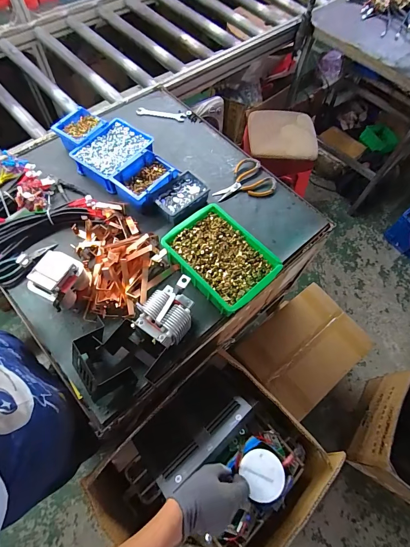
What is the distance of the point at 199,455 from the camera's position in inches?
26.20

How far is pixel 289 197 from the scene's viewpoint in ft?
2.882

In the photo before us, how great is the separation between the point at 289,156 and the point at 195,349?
3.136 ft

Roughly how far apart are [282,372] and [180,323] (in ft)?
2.069

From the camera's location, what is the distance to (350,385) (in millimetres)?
1359

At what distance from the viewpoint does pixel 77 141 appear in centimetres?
85.7

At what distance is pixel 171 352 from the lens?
0.672m

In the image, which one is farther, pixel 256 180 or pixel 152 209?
pixel 256 180

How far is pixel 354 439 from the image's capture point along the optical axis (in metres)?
1.175

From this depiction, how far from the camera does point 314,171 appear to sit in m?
1.780

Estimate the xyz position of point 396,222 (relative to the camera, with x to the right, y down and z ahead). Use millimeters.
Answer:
(1023, -271, 1621)

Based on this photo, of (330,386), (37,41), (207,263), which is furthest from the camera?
(37,41)

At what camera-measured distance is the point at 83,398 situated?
0.619 m

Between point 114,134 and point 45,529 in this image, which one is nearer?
point 114,134

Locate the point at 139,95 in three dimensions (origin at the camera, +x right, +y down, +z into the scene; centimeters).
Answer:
(-22.8, -62.2, 106.2)

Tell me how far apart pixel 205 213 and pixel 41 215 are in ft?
1.356

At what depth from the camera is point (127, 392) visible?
629mm

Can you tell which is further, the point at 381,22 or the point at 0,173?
the point at 381,22

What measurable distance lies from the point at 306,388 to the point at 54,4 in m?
1.762

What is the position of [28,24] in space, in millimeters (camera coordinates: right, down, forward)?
(-681, -962, 1176)

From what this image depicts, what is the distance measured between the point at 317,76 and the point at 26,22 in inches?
72.09

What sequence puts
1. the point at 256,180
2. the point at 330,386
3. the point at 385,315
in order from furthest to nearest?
the point at 385,315 → the point at 330,386 → the point at 256,180

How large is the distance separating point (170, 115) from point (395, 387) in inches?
48.50
